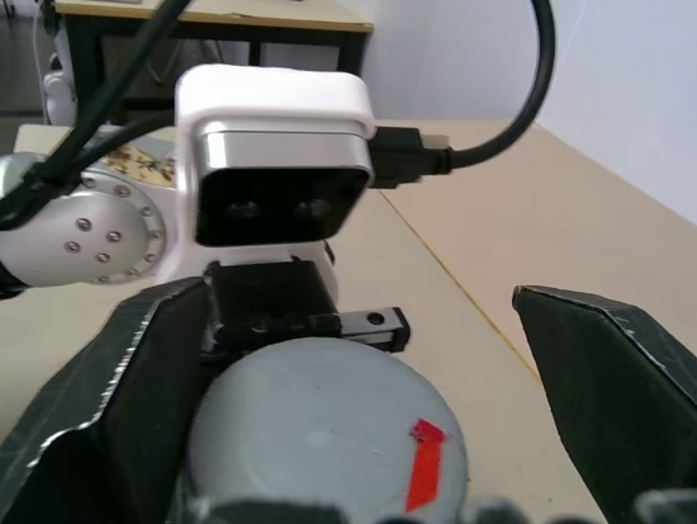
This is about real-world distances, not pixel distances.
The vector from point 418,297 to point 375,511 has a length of 0.38m.
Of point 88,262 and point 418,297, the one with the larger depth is point 418,297.
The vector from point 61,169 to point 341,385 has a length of 0.10m.
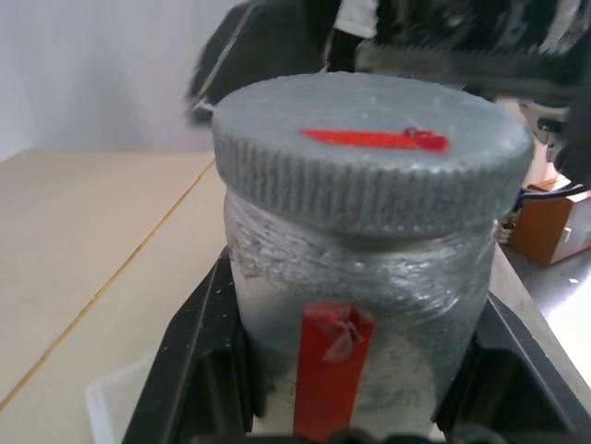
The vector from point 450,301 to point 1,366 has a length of 0.33m.
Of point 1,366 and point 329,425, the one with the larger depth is point 1,366.
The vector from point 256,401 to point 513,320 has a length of 0.05m.
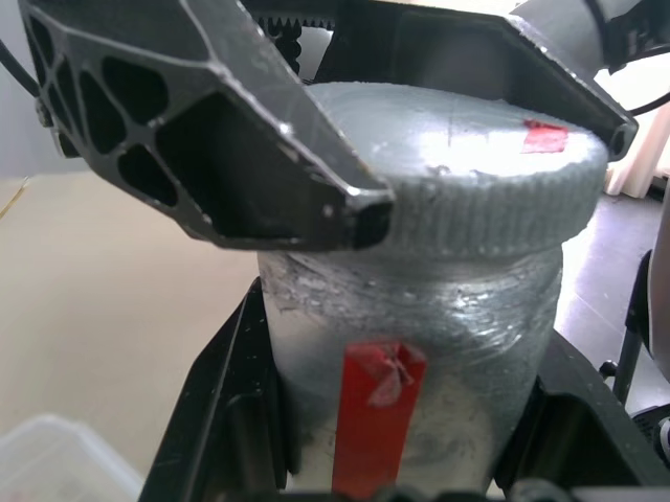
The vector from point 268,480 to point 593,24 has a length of 0.25m.
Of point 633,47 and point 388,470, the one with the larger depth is point 633,47.
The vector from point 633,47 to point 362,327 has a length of 0.24m.
